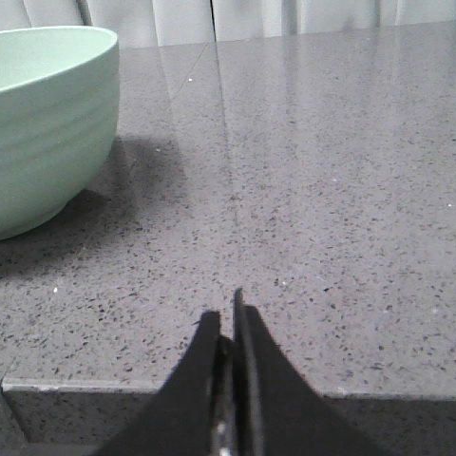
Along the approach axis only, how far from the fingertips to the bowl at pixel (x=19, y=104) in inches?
4.5 in
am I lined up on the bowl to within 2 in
no
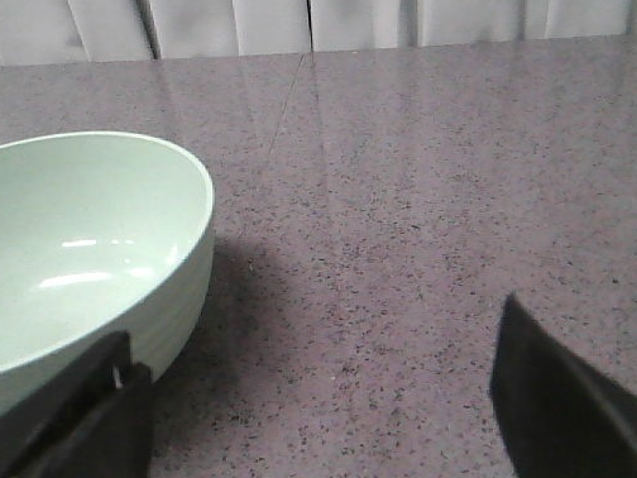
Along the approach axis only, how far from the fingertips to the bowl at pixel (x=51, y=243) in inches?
10.2 in
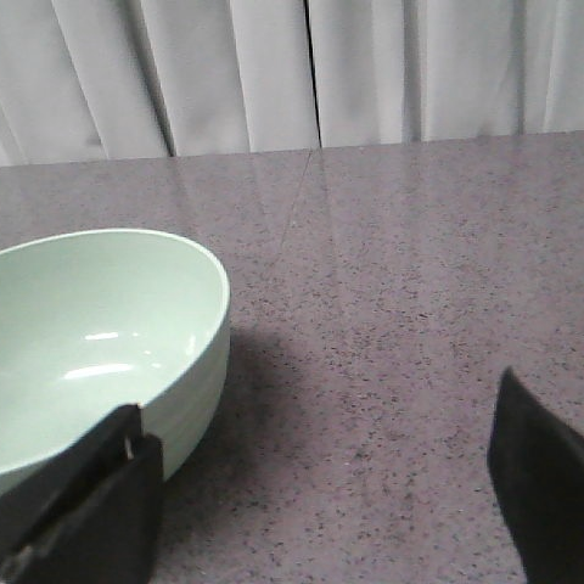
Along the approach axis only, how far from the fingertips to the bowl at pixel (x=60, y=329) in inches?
10.2 in
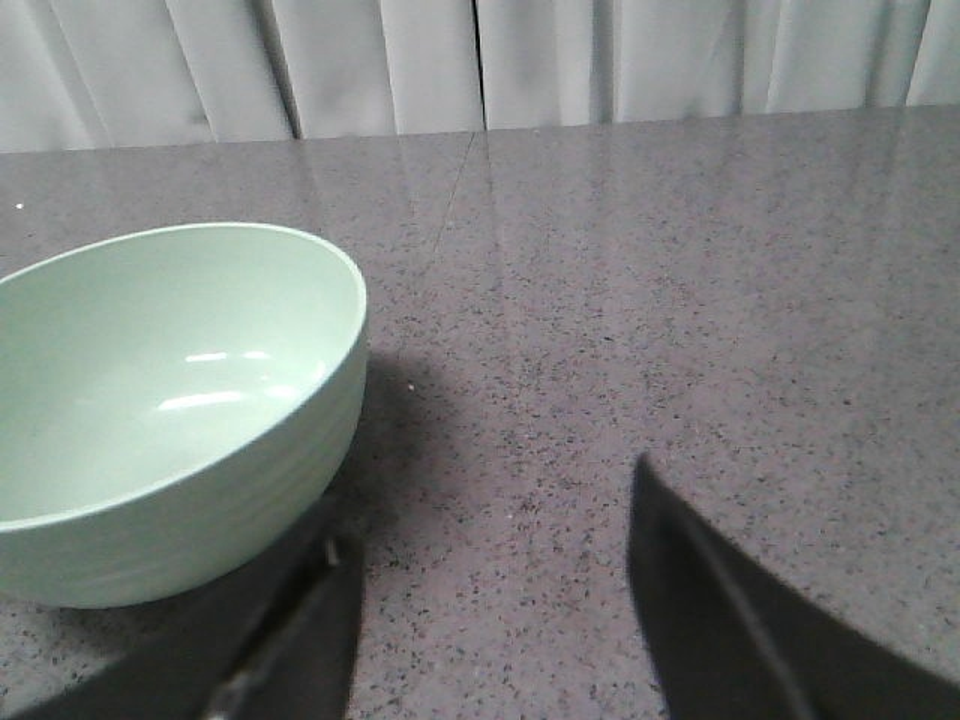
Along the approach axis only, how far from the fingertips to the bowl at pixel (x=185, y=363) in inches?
10.3 in
